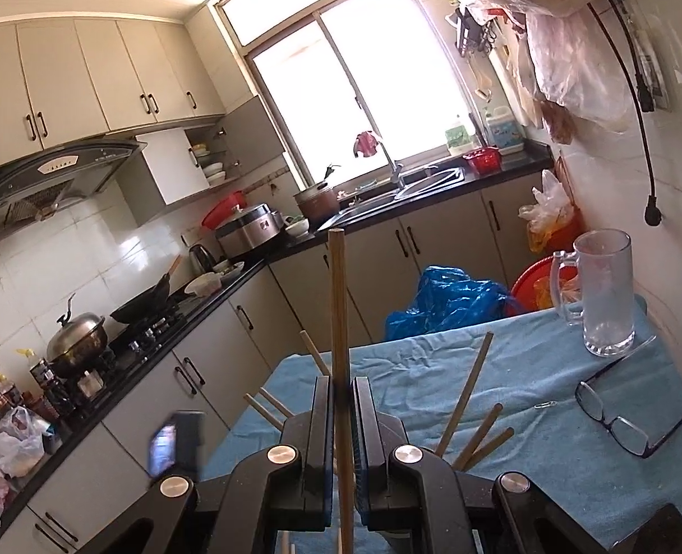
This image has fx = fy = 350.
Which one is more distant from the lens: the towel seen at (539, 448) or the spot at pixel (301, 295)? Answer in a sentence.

Ranking the towel seen at (539, 448) and the spot at pixel (301, 295) by depth, the farther comes out as the spot at pixel (301, 295).

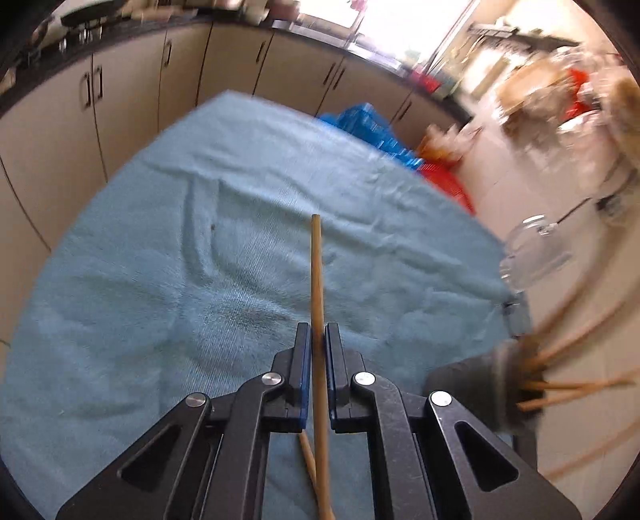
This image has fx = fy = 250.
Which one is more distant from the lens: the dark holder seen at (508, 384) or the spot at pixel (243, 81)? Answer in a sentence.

Ranking the dark holder seen at (508, 384) and the spot at pixel (243, 81) by depth, the farther comes out as the spot at pixel (243, 81).

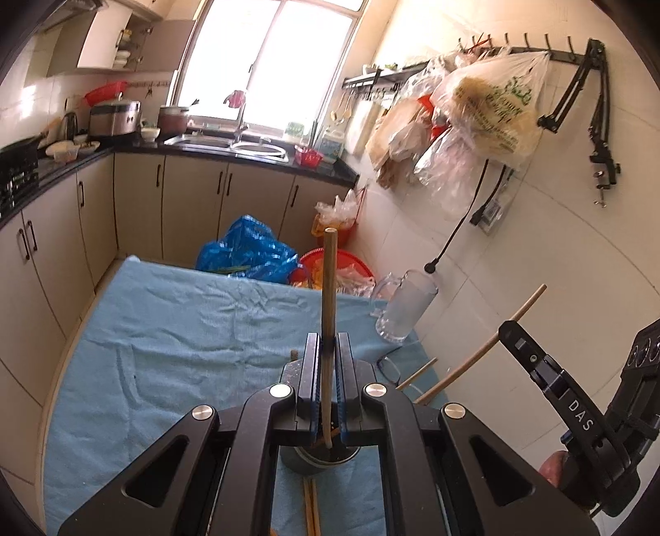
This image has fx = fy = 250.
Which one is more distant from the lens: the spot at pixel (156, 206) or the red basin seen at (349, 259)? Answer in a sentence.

Ranking the spot at pixel (156, 206) and the red basin seen at (349, 259) by depth, the farther comes out as the spot at pixel (156, 206).

